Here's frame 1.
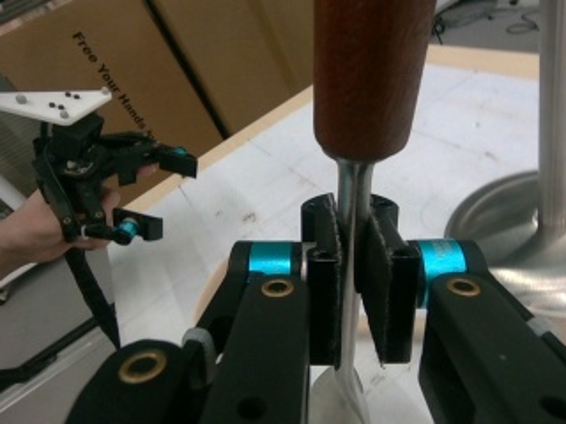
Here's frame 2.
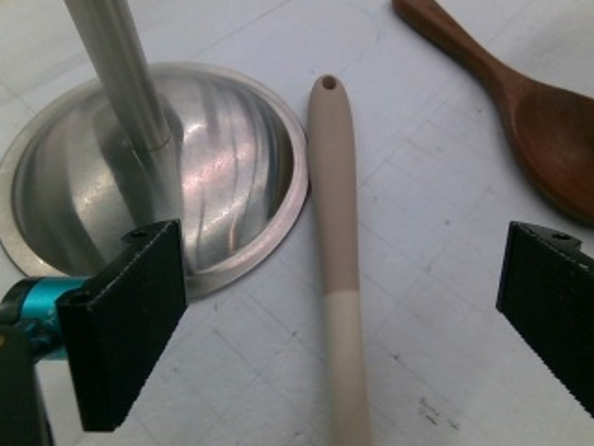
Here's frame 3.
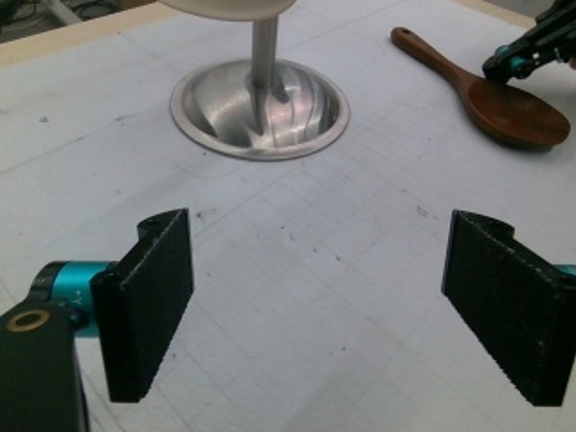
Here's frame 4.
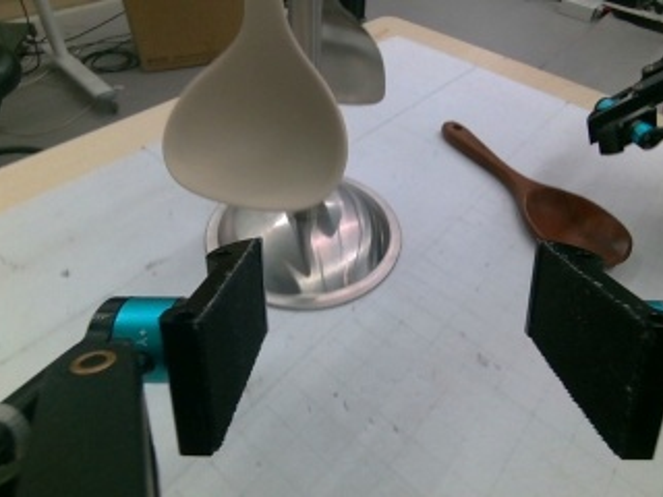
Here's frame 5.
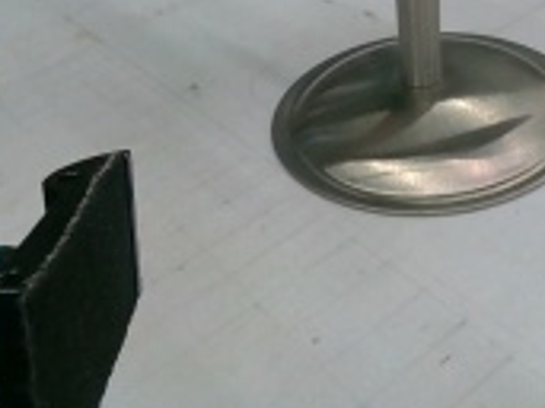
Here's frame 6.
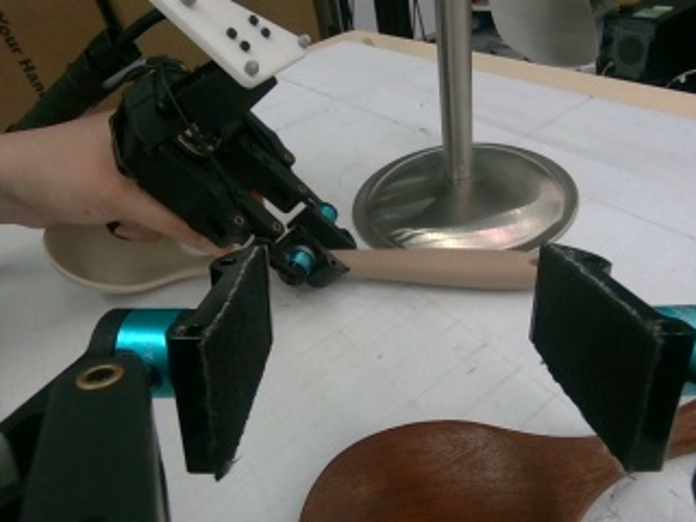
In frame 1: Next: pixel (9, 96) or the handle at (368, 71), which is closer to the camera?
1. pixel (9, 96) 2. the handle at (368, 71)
2
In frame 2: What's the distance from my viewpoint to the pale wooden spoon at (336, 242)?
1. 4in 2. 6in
2
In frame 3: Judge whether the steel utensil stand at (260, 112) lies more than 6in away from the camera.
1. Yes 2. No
1
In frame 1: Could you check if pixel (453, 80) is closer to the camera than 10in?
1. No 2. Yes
1
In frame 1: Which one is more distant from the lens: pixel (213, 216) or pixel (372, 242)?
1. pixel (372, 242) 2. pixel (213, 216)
2
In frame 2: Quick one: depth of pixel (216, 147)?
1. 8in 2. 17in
1
